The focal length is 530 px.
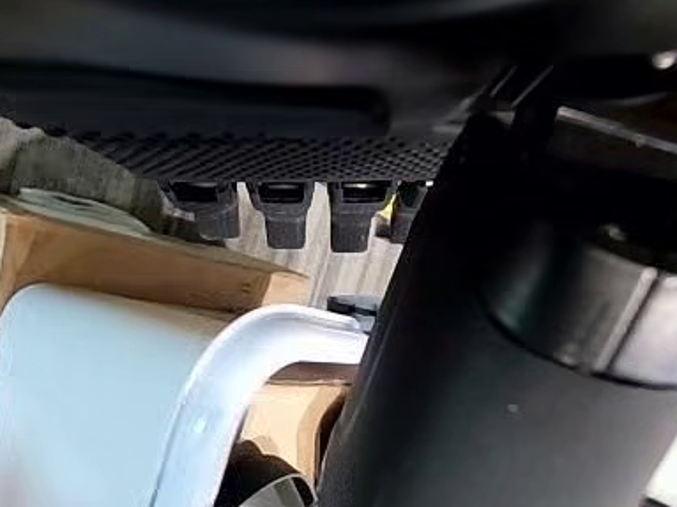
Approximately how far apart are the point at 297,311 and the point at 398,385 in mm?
263

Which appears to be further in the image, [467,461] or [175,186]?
[175,186]

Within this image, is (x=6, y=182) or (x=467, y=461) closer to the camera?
(x=467, y=461)

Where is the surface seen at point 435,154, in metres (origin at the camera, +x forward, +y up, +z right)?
(0.085, 0.015, 0.015)

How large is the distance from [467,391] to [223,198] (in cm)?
8.8

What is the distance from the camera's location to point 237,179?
0.104m

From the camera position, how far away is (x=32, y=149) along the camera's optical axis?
22.35 inches

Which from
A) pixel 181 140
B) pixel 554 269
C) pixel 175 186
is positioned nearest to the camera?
pixel 554 269

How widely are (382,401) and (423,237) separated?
0.022 meters

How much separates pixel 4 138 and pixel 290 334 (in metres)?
0.428

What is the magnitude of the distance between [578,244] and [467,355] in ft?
0.055

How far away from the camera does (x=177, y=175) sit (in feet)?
0.324

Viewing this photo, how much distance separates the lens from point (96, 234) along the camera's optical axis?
0.497 m

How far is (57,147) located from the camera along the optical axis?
23.08 inches

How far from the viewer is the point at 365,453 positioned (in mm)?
72

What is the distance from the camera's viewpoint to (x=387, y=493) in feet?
0.230

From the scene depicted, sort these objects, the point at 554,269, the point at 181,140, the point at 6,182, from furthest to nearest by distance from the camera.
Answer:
the point at 6,182 > the point at 181,140 > the point at 554,269

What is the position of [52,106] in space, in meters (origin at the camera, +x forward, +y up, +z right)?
(0.064, 0.018, -0.034)

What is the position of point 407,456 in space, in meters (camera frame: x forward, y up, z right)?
(0.067, -0.026, 0.009)

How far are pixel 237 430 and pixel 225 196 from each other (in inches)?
7.09

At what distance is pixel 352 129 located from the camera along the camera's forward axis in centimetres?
6.6

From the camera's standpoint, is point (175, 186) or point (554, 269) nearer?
point (554, 269)

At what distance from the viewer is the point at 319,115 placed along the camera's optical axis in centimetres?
6.2
